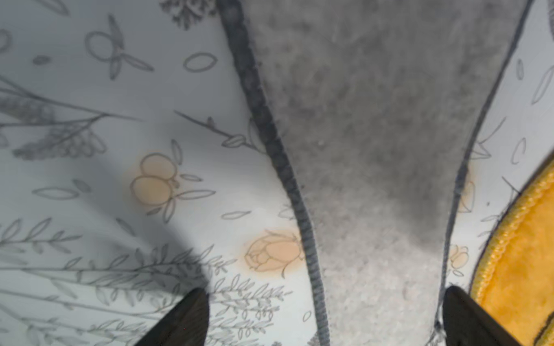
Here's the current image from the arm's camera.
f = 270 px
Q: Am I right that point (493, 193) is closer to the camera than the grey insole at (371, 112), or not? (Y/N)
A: N
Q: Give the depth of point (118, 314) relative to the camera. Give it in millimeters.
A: 108mm
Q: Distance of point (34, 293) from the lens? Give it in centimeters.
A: 9.9cm
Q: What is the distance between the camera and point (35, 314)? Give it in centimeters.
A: 10.3cm
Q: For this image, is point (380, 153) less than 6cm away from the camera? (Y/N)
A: N
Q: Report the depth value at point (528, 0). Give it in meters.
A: 0.058m
